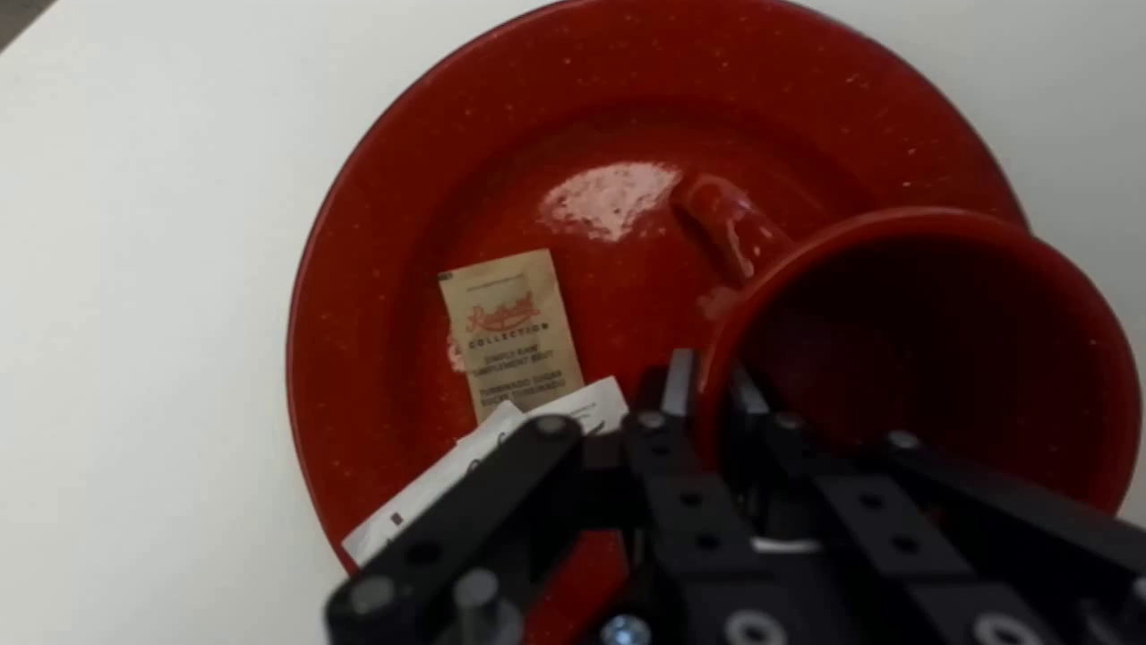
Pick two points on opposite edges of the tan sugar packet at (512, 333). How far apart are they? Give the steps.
True size ≈ 4.7 cm
Endpoints: (449, 350), (567, 320)
Size in the image = sqrt((567 - 449)^2 + (350 - 320)^2) = 122 px
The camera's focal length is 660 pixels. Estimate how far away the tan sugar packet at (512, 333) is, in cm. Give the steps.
Distance = focal length * true size / size in the image = 660 * 4.7 / 122 = 25.4 cm
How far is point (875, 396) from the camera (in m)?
0.221
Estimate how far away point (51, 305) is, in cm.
26.3
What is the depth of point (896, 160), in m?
0.221
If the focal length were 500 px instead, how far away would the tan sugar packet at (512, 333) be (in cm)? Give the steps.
Distance = focal length * true size / size in the image = 500 * 4.7 / 122 = 19.3 cm
